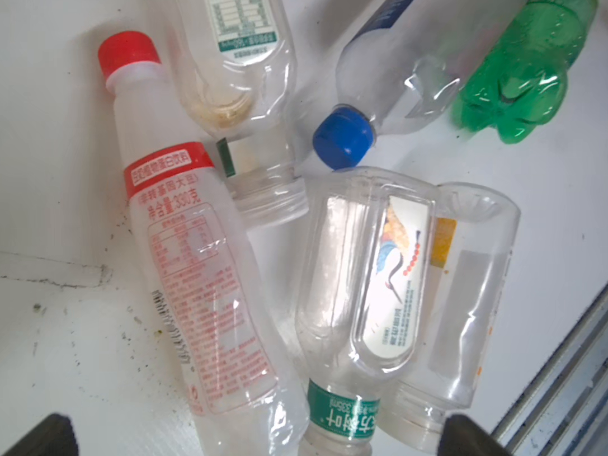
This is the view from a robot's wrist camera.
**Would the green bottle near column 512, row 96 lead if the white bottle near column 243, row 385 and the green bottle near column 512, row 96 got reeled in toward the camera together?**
No

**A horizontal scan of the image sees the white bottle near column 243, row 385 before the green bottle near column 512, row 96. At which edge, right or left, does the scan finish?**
Right

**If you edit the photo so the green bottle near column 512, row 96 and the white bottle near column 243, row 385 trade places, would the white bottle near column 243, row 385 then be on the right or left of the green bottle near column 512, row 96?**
Right

